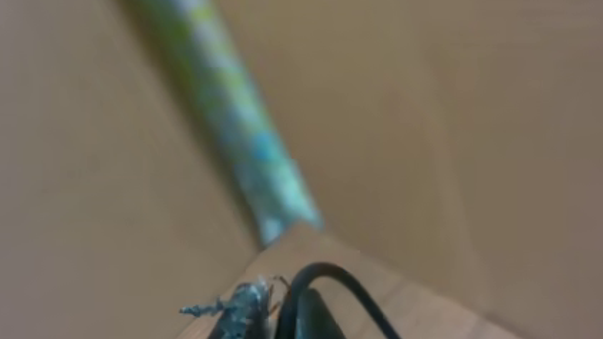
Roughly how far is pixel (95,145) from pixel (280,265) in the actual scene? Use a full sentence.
Pixel (95,145) and pixel (280,265) are 259 millimetres apart.
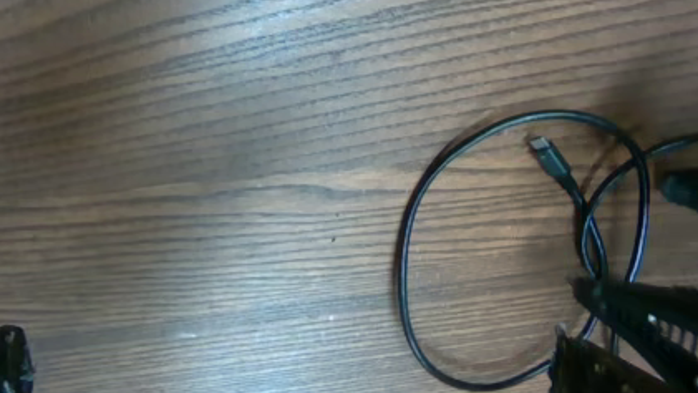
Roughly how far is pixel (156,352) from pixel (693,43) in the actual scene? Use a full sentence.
Pixel (156,352) and pixel (693,43) are 343 millimetres apart.
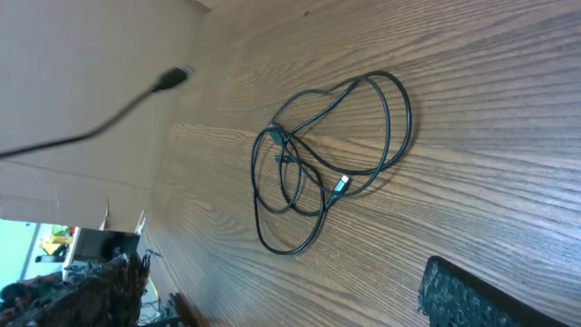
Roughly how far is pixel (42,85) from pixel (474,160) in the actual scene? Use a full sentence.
Pixel (42,85) and pixel (474,160) are 979 millimetres apart.
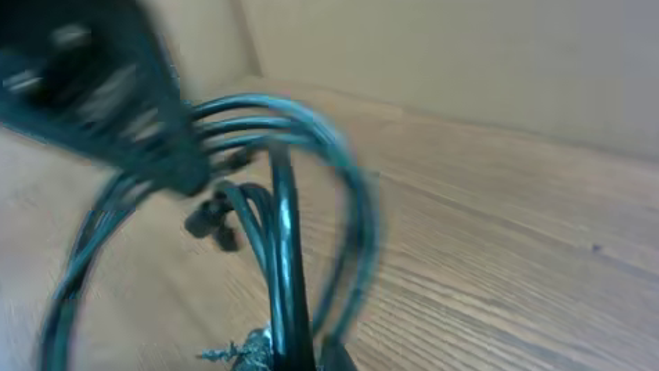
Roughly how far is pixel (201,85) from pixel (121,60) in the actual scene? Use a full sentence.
Pixel (201,85) and pixel (121,60) are 942 millimetres apart.
